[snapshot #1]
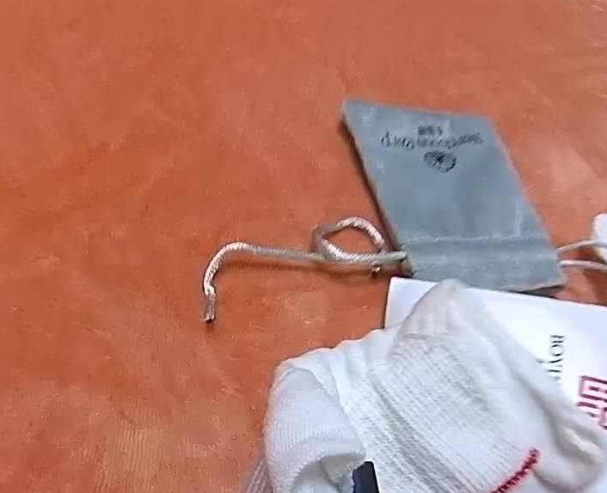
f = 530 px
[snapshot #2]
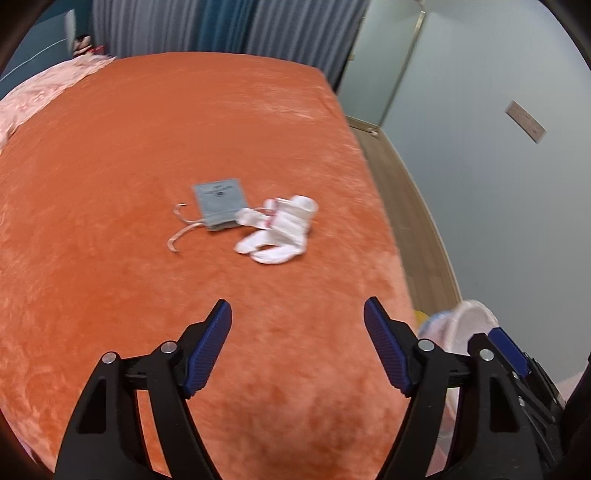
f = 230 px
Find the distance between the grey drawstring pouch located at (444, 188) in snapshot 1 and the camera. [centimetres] 20.9 cm
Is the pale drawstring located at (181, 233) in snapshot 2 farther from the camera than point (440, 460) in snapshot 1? Yes
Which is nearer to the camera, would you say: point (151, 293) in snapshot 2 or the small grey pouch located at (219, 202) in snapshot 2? Point (151, 293) in snapshot 2
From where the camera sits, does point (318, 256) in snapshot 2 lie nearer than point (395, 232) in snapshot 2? Yes
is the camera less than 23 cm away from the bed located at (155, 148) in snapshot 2 No
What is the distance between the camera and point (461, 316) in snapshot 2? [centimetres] 32.3 cm
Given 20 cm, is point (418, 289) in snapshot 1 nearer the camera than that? Yes
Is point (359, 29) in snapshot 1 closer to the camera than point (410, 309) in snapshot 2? Yes
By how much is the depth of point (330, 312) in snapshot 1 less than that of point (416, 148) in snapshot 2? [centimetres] 120.3 cm
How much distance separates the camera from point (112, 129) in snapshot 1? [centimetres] 19.2 cm
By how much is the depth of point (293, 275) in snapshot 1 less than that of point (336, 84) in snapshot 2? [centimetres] 137.9 cm
